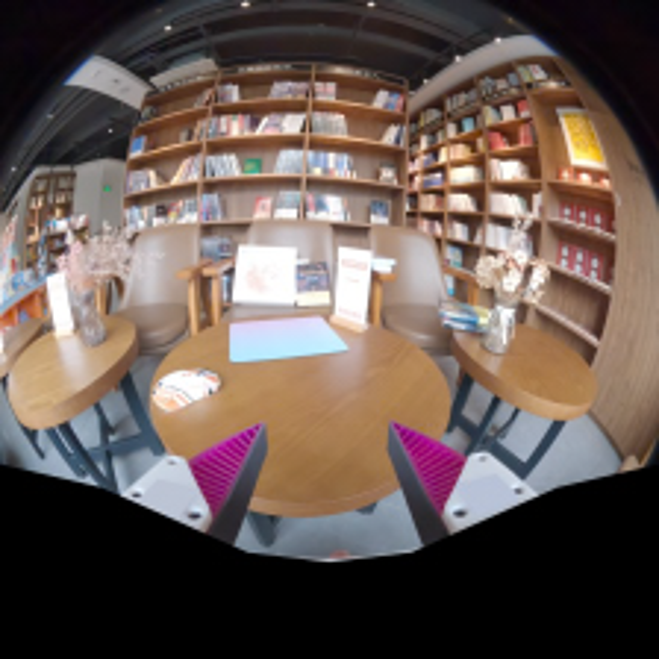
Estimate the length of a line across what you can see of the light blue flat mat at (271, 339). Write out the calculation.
Actual span ≈ 27.0 cm
Edges: (230, 339), (342, 339)
Apparent span = 342 - 230 = 112 px
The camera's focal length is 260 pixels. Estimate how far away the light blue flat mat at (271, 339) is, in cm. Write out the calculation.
Depth = focal length · actual span / apparent span = 260 · 27.0 / 112 = 62.7 cm
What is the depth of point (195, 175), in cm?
162.1
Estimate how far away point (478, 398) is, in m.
1.188
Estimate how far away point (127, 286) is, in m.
1.050
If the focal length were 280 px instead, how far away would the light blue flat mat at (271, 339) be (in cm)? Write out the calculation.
Depth = focal length · actual span / apparent span = 280 · 27.0 / 112 = 67.5 cm
